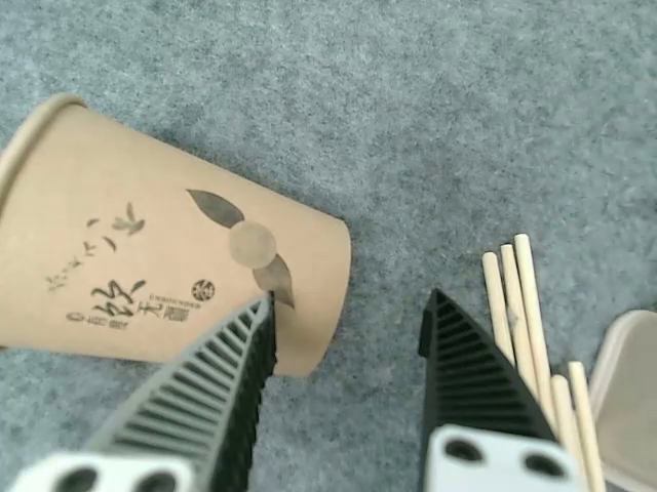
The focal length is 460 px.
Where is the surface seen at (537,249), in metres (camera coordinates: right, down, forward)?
(0.093, 0.000, 0.206)

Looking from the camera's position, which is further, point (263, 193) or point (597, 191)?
point (597, 191)

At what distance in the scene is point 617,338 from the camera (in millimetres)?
191

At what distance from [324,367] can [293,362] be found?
0.03 meters

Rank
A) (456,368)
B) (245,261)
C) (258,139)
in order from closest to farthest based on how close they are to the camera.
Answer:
(456,368), (245,261), (258,139)

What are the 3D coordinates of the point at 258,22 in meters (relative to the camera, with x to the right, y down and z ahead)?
(-0.031, -0.103, 0.210)

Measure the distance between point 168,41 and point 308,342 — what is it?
0.14m

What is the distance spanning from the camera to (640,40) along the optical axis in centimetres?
24.3

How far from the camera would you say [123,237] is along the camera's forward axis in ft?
0.39

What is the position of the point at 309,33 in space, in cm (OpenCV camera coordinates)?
(-0.8, -9.9, 21.2)

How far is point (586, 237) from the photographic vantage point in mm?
210

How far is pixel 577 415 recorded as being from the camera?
180 mm

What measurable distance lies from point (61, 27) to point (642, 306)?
278 mm

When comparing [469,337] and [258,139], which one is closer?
[469,337]

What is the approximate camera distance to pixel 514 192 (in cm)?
21.0

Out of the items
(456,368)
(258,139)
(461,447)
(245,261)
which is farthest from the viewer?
(258,139)

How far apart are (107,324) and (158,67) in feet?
0.41

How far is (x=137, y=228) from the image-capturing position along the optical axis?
12.1cm

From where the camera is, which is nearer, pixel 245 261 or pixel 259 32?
pixel 245 261

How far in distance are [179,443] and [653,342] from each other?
18.4cm

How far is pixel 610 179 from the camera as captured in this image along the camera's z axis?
0.22 m

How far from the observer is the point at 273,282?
0.460 ft

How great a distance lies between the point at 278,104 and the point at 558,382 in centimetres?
16.2
